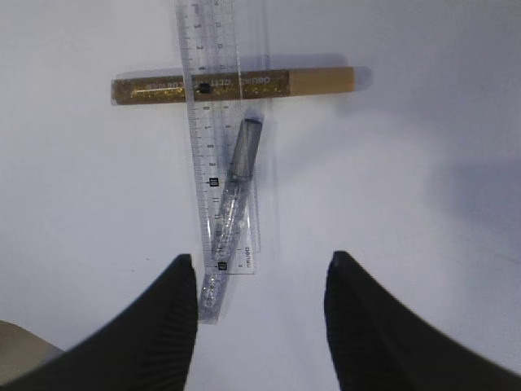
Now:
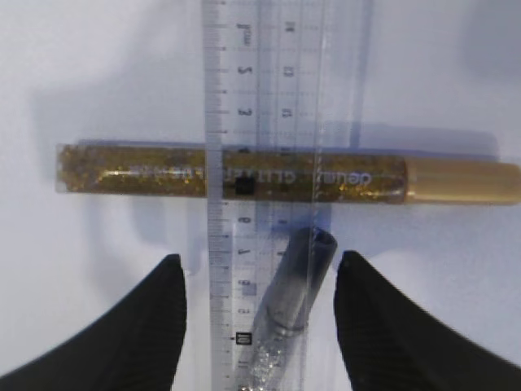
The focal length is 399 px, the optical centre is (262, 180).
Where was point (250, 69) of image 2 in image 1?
[199, 25]
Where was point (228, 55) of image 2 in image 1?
[188, 20]
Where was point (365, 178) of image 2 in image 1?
[267, 79]
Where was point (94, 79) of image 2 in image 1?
[128, 45]
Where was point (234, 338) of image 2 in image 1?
[208, 182]
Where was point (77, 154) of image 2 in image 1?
[121, 83]
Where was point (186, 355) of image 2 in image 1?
[188, 211]
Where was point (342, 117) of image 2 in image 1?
[256, 51]
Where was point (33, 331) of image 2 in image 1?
[101, 202]
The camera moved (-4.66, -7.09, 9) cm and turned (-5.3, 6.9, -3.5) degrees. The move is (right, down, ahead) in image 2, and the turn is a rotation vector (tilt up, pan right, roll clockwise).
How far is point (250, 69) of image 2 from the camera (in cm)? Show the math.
In image 1: (199, 25)
Lens distortion: small
With the camera's turn undone = (199, 25) rotated by (5.3, -6.9, 3.5) degrees = (156, -29)
Shift in y = -29 − 69 = -98 px
Pixels from centre = -29 − 180 = -209 px
Depth = (focal length × move down − pixels from centre × move ahead) / shift = (399 × (-7.09) − (-209) × 9) / (-98) = (-2828.91 − (-1881)) / (-98) = -947.91 / (-98) = 9.7 cm
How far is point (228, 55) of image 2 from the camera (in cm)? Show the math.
In image 1: (188, 20)
Lens distortion: small
With the camera's turn undone = (188, 20) rotated by (5.3, -6.9, 3.5) degrees = (144, -36)
Shift in y = -36 − 55 = -91 px
Pixels from centre = -36 − 180 = -216 px
Depth = (focal length × move down − pixels from centre × move ahead) / shift = (399 × (-7.09) − (-216) × 9) / (-91) = (-2828.91 − (-1944)) / (-91) = -884.91 / (-91) = 9.7 cm
